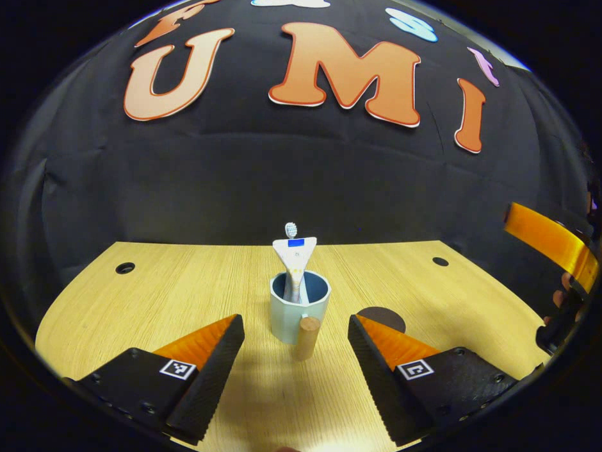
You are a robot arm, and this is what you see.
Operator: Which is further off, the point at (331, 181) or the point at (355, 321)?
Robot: The point at (331, 181)
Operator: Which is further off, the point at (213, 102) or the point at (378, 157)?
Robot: The point at (378, 157)
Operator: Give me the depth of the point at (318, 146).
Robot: 0.447m
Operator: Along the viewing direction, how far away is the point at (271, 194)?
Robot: 0.493m
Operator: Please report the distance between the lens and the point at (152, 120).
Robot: 0.339m
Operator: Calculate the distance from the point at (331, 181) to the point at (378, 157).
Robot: 0.146m
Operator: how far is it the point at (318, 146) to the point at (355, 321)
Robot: 0.430m
